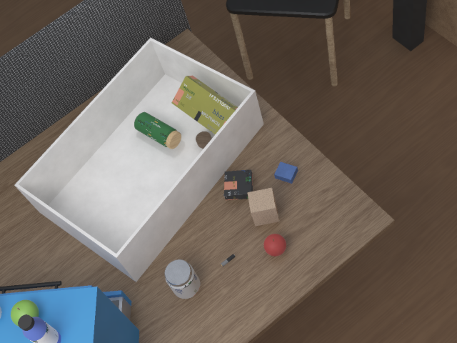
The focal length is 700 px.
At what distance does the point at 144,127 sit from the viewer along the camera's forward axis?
6.934 feet

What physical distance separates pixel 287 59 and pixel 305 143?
1.200 meters

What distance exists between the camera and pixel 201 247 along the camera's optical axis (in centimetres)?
194.2

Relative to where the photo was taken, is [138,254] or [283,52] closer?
[138,254]

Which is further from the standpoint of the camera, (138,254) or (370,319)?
(370,319)

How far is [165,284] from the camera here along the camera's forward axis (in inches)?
75.07

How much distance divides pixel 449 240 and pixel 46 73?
1556 millimetres

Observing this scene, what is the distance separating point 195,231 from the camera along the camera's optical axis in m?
1.970

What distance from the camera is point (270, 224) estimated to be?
193.7 centimetres

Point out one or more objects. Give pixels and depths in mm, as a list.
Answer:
- jar (157, 130): 2091 mm

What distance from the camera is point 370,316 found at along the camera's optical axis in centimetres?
251.9

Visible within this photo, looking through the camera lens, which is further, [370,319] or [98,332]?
[370,319]

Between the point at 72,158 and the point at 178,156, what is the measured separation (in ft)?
1.039

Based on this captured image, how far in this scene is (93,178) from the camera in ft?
6.956

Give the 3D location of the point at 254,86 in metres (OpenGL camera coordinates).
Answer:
(0.116, 0.380, -3.127)

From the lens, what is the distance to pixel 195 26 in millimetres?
3372

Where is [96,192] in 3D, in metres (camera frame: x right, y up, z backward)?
(-0.393, -0.063, -2.093)

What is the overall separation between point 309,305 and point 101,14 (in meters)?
1.272
